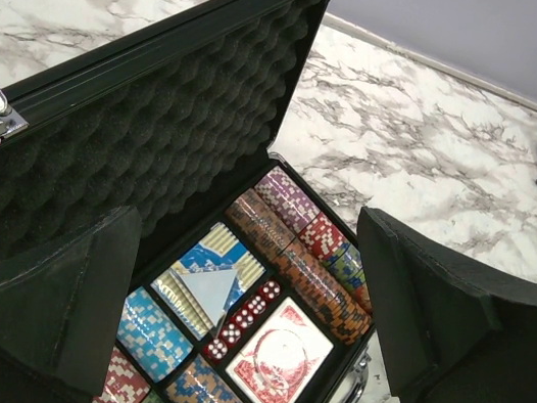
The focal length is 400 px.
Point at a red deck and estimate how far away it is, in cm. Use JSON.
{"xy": [278, 356], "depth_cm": 36.3}
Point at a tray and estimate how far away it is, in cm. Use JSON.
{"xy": [252, 295], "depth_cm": 38.3}
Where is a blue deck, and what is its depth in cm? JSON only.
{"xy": [226, 247], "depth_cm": 38.7}
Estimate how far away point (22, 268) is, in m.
0.086
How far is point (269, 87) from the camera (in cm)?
35.6
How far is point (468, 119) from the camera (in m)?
0.668
